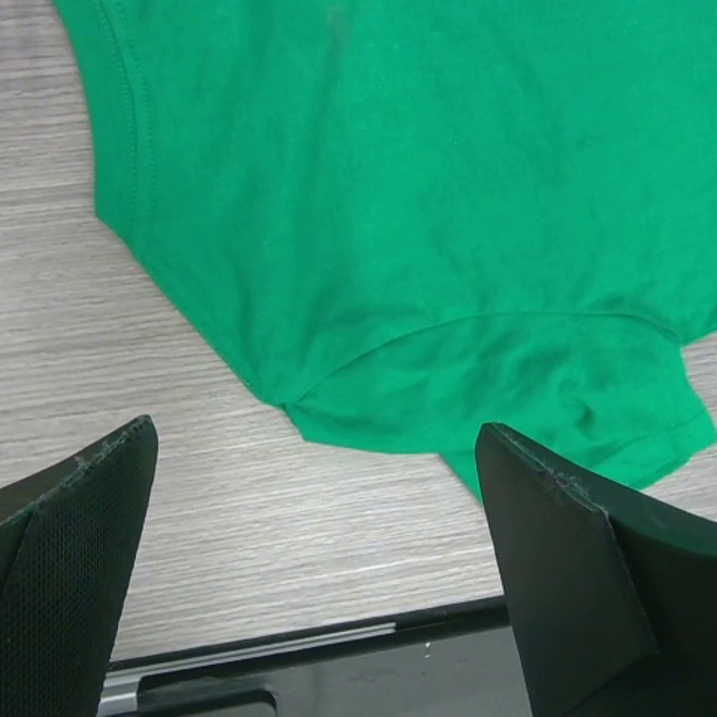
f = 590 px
Side of the bright green cotton t-shirt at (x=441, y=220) with respect to the end effector: left or right? Reply in plain English. -> The side of the gripper that the bright green cotton t-shirt is on is the right.
If we only count the gripper's forward direction, how far is the bright green cotton t-shirt from the fingertips? Reply in plain English. -> The fingertips would draw even with the bright green cotton t-shirt after a forward move of 144mm.
